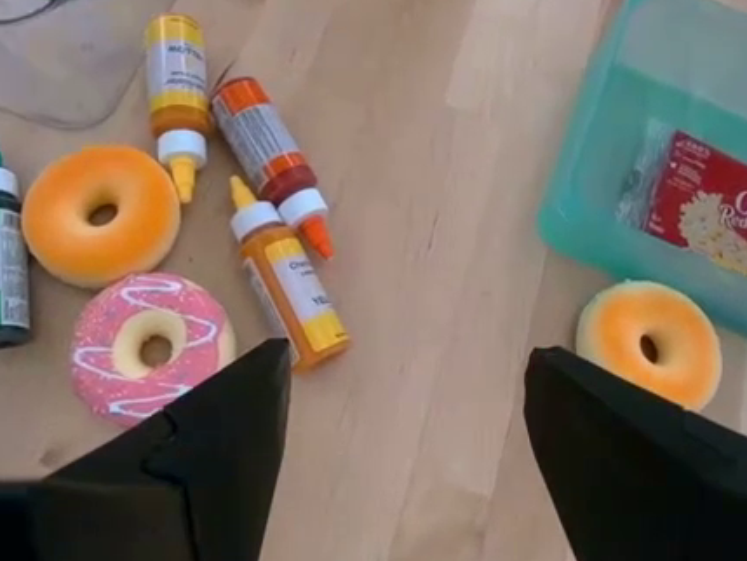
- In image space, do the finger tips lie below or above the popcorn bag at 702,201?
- Below.
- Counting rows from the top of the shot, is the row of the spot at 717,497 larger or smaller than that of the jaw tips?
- Larger.
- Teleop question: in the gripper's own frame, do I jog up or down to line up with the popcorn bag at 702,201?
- Down.
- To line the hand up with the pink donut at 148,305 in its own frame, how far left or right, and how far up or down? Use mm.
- 120 millimetres left, 67 millimetres down.
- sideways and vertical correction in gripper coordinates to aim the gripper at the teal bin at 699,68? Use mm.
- 233 millimetres right, 46 millimetres up.
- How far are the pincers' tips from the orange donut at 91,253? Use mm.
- Around 245 millimetres.
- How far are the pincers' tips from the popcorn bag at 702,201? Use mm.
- Around 350 millimetres.
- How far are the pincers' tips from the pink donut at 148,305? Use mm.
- Around 221 millimetres.
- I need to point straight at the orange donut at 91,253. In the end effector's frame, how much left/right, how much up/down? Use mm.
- 152 millimetres left, 43 millimetres down.
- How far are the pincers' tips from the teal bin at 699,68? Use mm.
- Around 406 millimetres.
